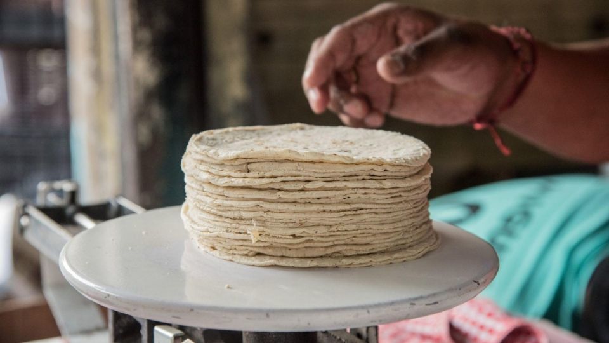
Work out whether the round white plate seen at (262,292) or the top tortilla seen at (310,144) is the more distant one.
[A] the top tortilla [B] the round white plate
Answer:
[A] the top tortilla
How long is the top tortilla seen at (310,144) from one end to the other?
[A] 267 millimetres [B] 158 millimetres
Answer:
[B] 158 millimetres
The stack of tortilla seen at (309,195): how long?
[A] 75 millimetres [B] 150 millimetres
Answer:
[B] 150 millimetres
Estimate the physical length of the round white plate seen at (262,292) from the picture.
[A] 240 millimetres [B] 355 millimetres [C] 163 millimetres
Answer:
[A] 240 millimetres
